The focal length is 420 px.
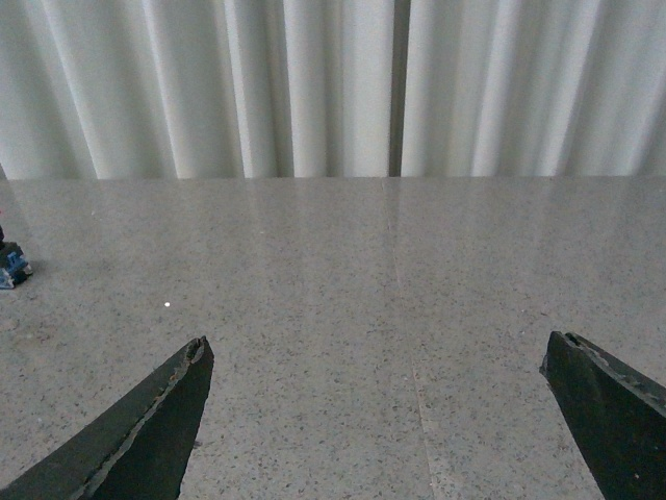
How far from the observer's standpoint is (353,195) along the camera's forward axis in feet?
1.988

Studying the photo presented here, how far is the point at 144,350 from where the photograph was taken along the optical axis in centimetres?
33.2

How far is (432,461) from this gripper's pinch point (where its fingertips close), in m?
0.184

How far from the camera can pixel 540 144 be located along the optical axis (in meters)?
0.667

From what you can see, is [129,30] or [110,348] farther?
[129,30]

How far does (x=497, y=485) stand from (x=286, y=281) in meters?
0.251

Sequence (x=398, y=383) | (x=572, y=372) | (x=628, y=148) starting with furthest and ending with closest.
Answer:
(x=628, y=148), (x=398, y=383), (x=572, y=372)

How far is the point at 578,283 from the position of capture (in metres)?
0.400

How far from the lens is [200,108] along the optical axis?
66.3 centimetres

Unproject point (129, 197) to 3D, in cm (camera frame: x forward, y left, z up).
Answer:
(61.8, 30.6, 8.6)

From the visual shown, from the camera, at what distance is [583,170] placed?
684mm

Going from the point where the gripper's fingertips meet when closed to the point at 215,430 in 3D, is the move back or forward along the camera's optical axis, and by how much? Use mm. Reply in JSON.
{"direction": "forward", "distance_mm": 166}

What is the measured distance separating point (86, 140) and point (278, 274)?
47.0cm

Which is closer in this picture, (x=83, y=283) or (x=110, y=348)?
(x=110, y=348)

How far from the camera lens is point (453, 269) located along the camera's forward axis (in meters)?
0.428

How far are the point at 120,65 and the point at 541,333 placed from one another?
2.252 ft

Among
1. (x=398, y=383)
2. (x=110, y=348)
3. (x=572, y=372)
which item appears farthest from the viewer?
(x=110, y=348)

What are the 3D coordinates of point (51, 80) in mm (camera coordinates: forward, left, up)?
(655, 450, 278)

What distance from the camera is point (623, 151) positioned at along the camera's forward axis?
654mm

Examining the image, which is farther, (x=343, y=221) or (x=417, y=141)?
(x=417, y=141)

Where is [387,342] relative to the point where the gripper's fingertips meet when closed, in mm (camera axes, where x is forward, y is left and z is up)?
(235, -36, -48)

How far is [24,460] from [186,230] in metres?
0.310

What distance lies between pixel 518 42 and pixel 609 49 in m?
0.137

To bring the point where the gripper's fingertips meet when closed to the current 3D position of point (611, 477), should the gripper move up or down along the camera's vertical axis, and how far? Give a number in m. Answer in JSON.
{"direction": "down", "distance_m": 0.021}

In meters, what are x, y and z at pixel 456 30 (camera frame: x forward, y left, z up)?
(0.596, -0.178, 0.325)

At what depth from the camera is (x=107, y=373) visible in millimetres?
311

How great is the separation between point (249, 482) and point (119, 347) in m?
0.170
